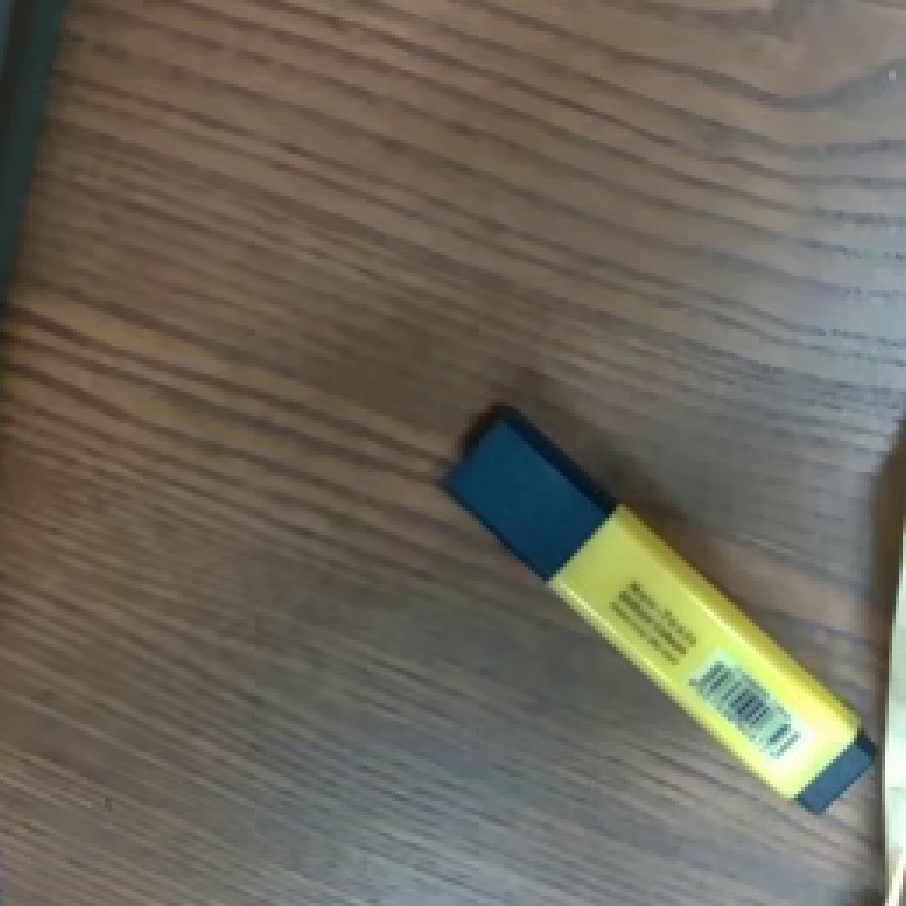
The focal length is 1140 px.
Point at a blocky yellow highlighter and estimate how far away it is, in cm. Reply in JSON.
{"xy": [540, 505], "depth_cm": 25.1}
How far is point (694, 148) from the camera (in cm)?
25.4
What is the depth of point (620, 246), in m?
0.26
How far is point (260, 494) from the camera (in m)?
0.27
